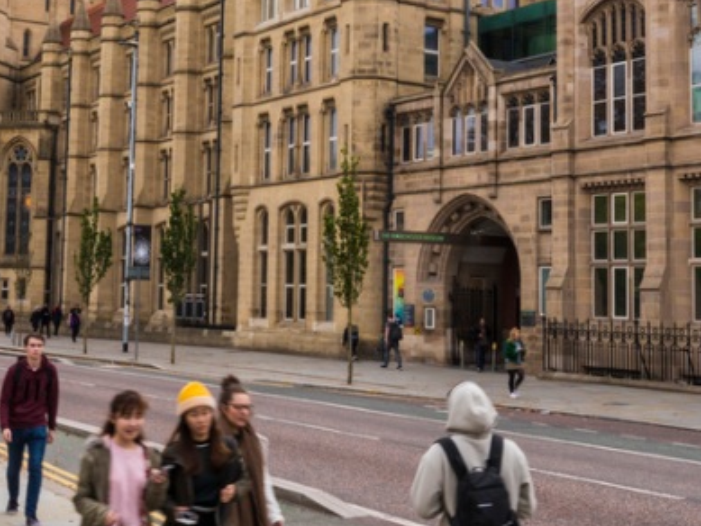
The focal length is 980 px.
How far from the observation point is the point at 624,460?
1389 centimetres

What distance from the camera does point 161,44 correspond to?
5378cm

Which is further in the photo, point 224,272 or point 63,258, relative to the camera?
point 63,258

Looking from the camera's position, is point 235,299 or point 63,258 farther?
point 63,258

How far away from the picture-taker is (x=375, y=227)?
34622mm

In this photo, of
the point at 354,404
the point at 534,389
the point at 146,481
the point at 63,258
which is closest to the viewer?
the point at 146,481

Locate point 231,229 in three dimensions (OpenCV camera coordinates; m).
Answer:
(-5.72, -1.60, 46.85)

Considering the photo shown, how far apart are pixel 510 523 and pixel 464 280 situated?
29.2 metres

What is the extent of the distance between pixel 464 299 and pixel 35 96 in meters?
44.9

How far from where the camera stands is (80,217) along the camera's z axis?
58.7m

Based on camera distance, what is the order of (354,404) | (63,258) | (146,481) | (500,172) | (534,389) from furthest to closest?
(63,258), (500,172), (534,389), (354,404), (146,481)

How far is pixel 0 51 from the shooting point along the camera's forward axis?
67757 mm

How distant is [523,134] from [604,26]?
3854 mm

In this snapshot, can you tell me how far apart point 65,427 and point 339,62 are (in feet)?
77.9

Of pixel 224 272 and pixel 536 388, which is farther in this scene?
pixel 224 272

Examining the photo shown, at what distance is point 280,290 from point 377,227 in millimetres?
6096

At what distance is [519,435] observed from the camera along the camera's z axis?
1629cm

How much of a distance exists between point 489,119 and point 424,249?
16.4ft

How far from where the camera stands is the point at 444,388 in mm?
25312

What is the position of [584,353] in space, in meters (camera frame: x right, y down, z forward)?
(6.34, 2.47, 27.10)

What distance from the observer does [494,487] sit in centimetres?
454

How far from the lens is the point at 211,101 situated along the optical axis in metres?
49.7

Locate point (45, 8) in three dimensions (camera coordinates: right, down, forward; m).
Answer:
(-22.59, -18.94, 71.50)
